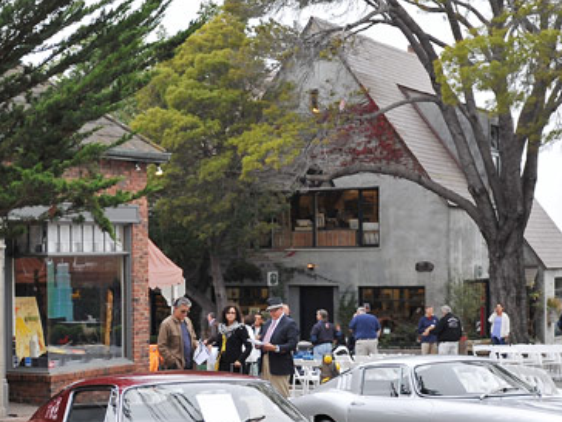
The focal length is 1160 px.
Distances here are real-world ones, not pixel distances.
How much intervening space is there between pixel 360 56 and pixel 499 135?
989cm

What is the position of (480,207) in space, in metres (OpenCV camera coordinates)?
(4.97, -0.05, 30.28)

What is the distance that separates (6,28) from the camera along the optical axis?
1062 cm

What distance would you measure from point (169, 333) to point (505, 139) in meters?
14.8

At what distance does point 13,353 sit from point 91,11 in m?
8.01

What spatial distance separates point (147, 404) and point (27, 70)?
479cm

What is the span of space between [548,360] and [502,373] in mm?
16875

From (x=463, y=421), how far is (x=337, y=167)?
75.6 feet

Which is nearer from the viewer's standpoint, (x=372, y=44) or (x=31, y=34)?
(x=31, y=34)

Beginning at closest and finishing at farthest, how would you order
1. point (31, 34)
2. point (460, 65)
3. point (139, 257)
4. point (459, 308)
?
point (31, 34), point (139, 257), point (460, 65), point (459, 308)

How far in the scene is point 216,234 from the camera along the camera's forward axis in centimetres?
3696

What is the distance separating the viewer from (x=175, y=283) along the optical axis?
26911 millimetres

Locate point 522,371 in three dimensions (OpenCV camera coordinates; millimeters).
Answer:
(2317, 1567, 11597)

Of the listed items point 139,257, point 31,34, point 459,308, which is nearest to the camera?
point 31,34

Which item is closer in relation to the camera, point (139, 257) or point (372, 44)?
point (139, 257)

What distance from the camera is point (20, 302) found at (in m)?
17.6

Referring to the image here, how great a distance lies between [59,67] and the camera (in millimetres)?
10973

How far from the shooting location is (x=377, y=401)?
11.0 meters

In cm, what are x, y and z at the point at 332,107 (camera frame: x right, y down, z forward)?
(127, -262, 3027)

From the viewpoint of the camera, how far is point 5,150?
10375 mm

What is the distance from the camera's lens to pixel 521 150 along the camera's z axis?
99.3 ft

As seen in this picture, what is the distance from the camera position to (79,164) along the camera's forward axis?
11.0 metres

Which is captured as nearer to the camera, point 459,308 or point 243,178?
point 243,178
